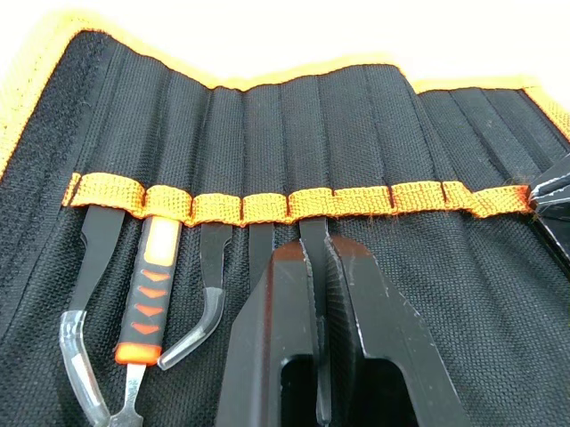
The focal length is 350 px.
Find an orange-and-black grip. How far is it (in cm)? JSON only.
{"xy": [139, 346], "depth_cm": 8.1}
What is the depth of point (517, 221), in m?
0.112
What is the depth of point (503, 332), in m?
0.092
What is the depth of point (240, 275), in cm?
9.5
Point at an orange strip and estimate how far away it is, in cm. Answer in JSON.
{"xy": [98, 189], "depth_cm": 10.0}
